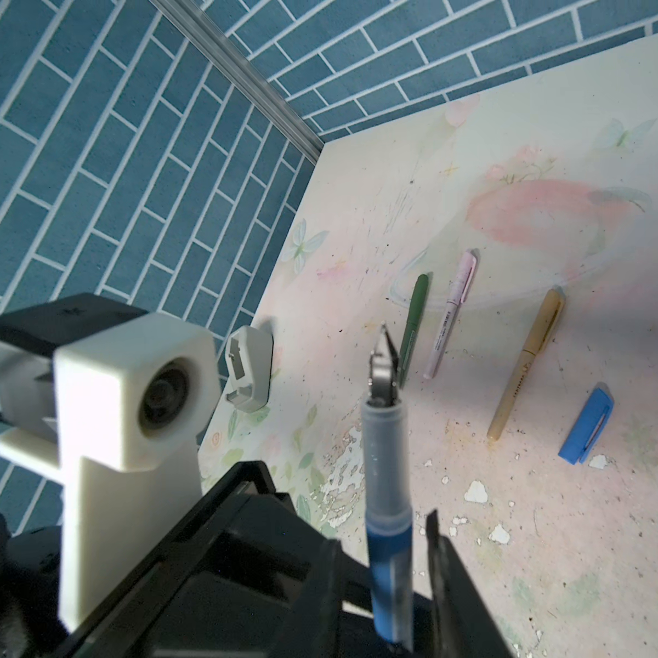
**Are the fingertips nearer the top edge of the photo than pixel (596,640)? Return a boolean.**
True.

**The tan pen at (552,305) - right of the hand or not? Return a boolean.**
True

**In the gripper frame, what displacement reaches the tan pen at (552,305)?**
Move the gripper 15.8 centimeters right, 3.3 centimeters down and 24.9 centimeters forward.

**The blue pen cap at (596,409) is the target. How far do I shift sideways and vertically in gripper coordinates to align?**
You'd move 16.8 centimeters right and 8.2 centimeters down.

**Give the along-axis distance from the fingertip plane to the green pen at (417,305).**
Around 34.5 centimeters to go.

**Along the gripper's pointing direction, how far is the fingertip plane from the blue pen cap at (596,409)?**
About 17.0 centimeters, forward only.

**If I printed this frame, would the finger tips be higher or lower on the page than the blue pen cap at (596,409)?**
In the frame, the finger tips appear lower than the blue pen cap at (596,409).

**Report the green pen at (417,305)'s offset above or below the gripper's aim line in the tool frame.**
It's 7.0 centimeters down.

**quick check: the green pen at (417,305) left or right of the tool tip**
Right, as far as I can tell.

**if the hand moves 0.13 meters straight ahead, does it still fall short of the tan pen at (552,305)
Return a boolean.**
True

